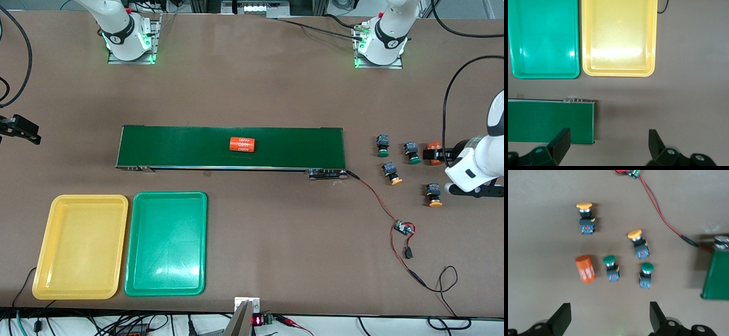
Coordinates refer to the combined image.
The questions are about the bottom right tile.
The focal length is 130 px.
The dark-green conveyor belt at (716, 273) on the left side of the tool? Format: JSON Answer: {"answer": false}
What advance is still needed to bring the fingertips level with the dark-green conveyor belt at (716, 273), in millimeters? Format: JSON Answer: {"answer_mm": 171}
